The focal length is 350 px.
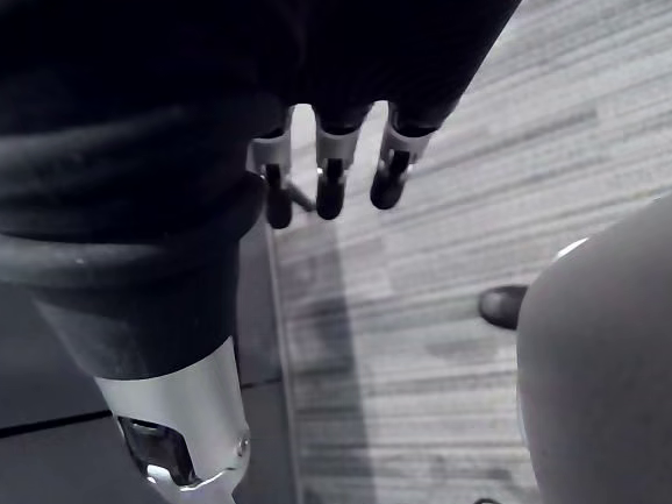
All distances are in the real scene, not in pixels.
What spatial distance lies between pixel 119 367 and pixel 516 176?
0.659 metres

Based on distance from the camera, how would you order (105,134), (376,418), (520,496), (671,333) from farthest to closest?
(376,418) → (520,496) → (671,333) → (105,134)

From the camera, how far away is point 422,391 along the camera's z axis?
0.612 meters

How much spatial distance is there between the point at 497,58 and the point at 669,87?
9.99 inches

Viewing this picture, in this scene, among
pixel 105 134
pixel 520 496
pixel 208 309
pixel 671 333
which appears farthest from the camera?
pixel 520 496

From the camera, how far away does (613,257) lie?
0.460ft

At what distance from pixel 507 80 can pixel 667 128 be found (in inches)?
9.57

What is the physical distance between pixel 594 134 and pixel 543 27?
0.712 ft

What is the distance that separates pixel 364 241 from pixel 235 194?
0.657 metres

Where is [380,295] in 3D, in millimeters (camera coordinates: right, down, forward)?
(86, 83, 677)

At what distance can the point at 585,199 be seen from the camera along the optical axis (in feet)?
1.831

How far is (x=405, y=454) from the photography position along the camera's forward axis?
0.603 metres

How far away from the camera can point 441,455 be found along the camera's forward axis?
578mm

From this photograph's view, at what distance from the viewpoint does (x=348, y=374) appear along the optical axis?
26.63 inches

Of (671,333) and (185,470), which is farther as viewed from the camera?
(671,333)

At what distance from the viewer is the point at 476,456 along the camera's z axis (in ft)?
1.826

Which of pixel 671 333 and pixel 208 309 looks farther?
pixel 671 333

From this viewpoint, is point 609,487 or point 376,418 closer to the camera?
point 609,487

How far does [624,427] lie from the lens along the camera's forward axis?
121 mm

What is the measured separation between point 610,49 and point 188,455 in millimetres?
771

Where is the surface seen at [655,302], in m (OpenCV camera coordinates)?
(0.103, 0.016, 0.118)

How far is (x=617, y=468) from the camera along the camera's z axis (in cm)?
12.3

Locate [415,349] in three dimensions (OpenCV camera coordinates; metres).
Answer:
(0.143, 0.176, 0.630)
